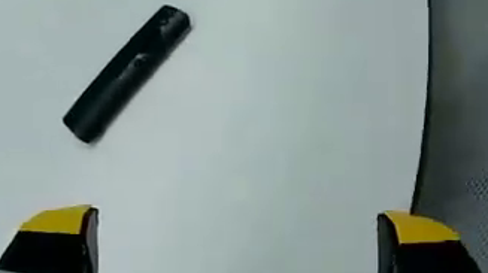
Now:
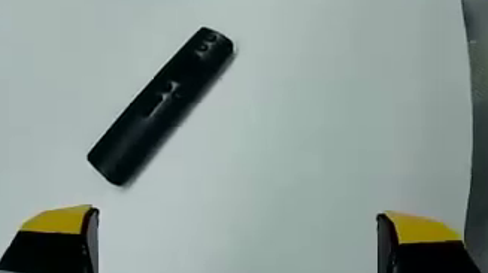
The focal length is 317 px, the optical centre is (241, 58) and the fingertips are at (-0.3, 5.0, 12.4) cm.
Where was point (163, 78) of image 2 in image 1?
[130, 49]
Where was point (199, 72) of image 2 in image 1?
[159, 43]
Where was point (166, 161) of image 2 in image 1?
[132, 123]
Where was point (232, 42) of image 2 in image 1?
[189, 17]
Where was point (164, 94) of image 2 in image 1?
[129, 62]
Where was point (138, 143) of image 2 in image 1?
[106, 106]
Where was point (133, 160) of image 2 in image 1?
[101, 119]
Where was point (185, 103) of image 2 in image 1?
[147, 68]
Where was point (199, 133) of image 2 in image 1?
[161, 105]
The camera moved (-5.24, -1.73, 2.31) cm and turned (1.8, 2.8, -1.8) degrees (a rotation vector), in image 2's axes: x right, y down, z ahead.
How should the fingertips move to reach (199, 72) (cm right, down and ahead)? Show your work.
In image 1: (159, 43)
Lens distortion: small
Corrected for the turn = (159, 43) rotated by (-1.8, -2.8, 1.8) degrees = (143, 50)
Disparity in x = 143 - 199 = -56 px
Pixels from centre = 143 - 241 = -98 px
Depth = (focal length * move right - pixels from centre * move ahead) / disparity = (317 * (-5.24) - (-98) * 2.31) / (-56) = (-1661.08 - (-226.38)) / (-56) = -1434.7 / (-56) = 25.6 cm
Right of the camera = (x - centre x) * depth / focal length = (199 - 241) * 25.6 / 317 = -3.4 cm
Down from the camera = (y - centre y) * depth / focal length = (72 - 58) * 25.6 / 317 = 1.1 cm
From the fingertips = (right, down, depth) - fingertips = (-3.4, 1.1, 25.6) - (-0.3, 5.0, 12.4) = (-3.1, -3.9, 13.2) cm
Is that point where the fingertips would close? no
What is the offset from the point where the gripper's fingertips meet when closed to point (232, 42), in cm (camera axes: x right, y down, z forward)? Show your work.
In image 1: (189, 17)
Lens distortion: small
Corrected for the turn = (189, 17) rotated by (-1.8, -2.8, 1.8) degrees = (174, 25)
Disparity in x = 174 - 232 = -58 px
Pixels from centre = 174 - 241 = -67 px
Depth = (focal length * move right - pixels from centre * move ahead) / disparity = (317 * (-5.24) - (-67) * 2.31) / (-58) = (-1661.08 - (-154.77)) / (-58) = -1506.31 / (-58) = 26.0 cm
Right of the camera = (x - centre x) * depth / focal length = (232 - 241) * 26.0 / 317 = -0.7 cm
Down from the camera = (y - centre y) * depth / focal length = (42 - 58) * 26.0 / 317 = -1.3 cm
From the fingertips = (right, down, depth) - fingertips = (-0.7, -1.3, 26.0) - (-0.3, 5.0, 12.4) = (-0.4, -6.3, 13.6) cm
Is that point where the fingertips would close? no
